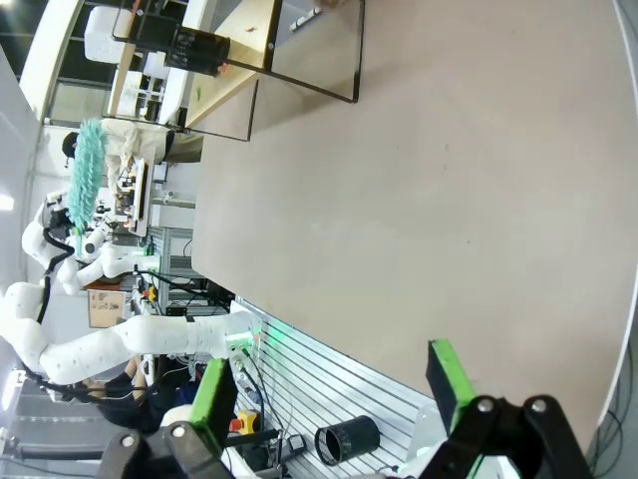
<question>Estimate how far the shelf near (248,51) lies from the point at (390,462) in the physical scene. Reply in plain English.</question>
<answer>The point at (390,462) and the shelf near (248,51) are 755 millimetres apart.</answer>
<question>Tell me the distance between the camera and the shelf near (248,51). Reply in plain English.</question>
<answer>Along the camera's viewing axis, the shelf near (248,51) is 472 millimetres out.</answer>
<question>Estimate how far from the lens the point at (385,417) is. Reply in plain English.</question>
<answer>Along the camera's viewing axis, the point at (385,417) is 622 millimetres out.</answer>
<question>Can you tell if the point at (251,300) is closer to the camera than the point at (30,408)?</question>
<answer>yes</answer>
